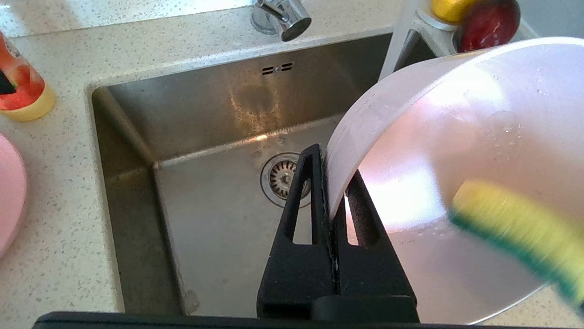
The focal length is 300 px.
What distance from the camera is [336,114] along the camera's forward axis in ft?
2.108

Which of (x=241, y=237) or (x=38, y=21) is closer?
(x=38, y=21)

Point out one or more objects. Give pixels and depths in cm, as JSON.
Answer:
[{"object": "square steel sink", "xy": [214, 151], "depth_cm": 57.5}, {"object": "pale speckled stone bench", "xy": [59, 219], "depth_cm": 27.7}, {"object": "strainer drain", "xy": [280, 178], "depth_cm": 57.9}]

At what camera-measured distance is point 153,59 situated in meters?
0.375

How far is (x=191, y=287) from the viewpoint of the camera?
0.482 meters

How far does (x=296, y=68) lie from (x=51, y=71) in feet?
1.041

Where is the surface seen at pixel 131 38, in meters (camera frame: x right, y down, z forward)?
(-0.211, -0.170, 0.385)

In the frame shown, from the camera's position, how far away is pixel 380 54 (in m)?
0.514

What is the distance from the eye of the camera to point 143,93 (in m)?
0.392

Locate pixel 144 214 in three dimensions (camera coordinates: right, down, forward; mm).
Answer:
(-211, 66, 420)

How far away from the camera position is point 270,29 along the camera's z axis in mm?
412

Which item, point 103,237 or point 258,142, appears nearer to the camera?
point 103,237

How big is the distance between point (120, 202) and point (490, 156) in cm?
35.7

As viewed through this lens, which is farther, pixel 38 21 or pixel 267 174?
pixel 267 174

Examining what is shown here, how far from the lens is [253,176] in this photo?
22.53 inches

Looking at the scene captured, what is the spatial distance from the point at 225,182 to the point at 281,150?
129 millimetres

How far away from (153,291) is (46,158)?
0.620 ft

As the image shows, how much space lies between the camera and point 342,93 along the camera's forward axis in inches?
22.99
